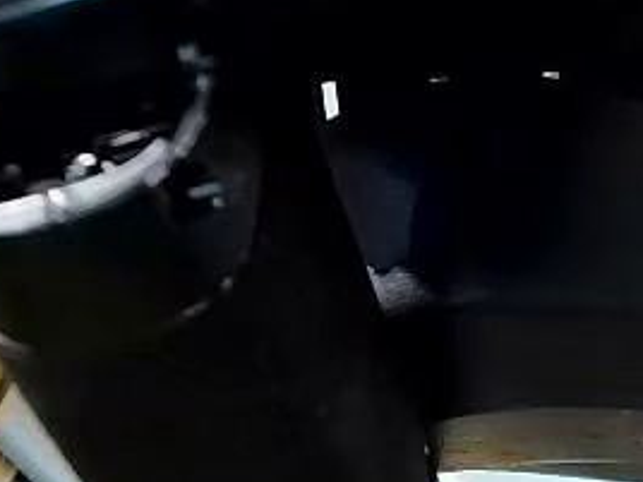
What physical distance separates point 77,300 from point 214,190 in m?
0.016

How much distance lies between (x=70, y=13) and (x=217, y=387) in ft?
0.117

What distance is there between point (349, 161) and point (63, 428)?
0.152 feet

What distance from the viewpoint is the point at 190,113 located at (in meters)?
0.067

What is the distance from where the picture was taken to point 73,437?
8.2cm

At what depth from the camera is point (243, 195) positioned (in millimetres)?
69

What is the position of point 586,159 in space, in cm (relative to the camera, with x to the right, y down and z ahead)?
(3.7, -1.2, 10.1)

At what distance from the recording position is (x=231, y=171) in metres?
0.068

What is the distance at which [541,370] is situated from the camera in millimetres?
94

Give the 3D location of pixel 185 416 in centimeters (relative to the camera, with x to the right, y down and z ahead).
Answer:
(-1.4, 1.9, 7.7)

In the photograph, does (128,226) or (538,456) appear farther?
(538,456)

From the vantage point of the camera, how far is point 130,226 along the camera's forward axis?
0.211 feet

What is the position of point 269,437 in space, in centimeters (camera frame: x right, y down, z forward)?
(-0.6, 2.2, 7.9)

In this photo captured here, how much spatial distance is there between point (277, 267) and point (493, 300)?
0.106 feet

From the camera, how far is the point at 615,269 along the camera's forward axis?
0.095 meters

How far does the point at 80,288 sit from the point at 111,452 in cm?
2.3

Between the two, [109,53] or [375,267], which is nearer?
[109,53]

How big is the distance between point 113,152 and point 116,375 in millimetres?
22

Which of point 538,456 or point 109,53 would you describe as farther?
point 538,456

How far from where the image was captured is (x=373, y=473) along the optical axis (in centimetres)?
8.7

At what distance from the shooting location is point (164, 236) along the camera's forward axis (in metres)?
0.065
